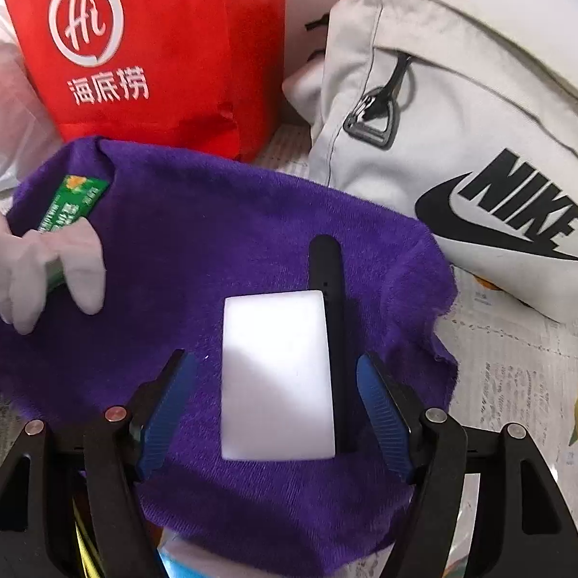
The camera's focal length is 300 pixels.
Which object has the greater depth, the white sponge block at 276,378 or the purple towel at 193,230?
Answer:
The purple towel
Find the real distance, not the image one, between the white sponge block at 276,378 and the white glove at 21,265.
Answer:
17 centimetres
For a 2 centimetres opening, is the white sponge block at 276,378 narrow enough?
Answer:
No
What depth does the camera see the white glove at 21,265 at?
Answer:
13 centimetres
